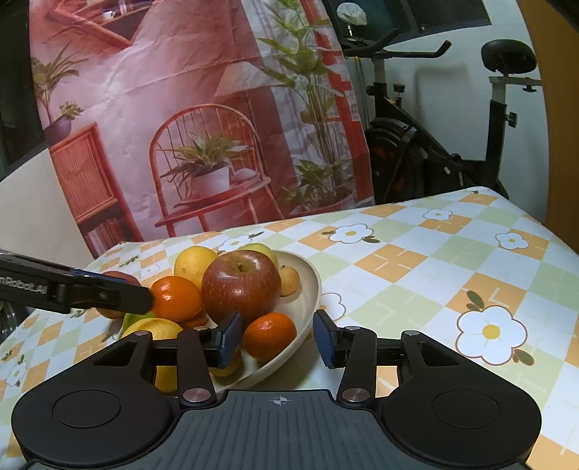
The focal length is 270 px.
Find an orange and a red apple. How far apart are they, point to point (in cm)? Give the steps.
Orange: at (268, 335), depth ≈ 14.8 cm
Red apple: at (242, 281), depth ≈ 19.1 cm
Gap in the image plane ≈ 3.3 cm
Depth gap = 19.1 − 14.8 = 4.3 cm
Total distance = √(gap in the image plane² + depth gap²) = √(3.3² + 4.3²) = 5.4 cm
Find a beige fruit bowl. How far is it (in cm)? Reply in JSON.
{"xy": [300, 306], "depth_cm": 22.3}
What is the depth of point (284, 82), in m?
0.91
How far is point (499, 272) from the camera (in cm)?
17.7
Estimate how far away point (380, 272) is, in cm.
24.3
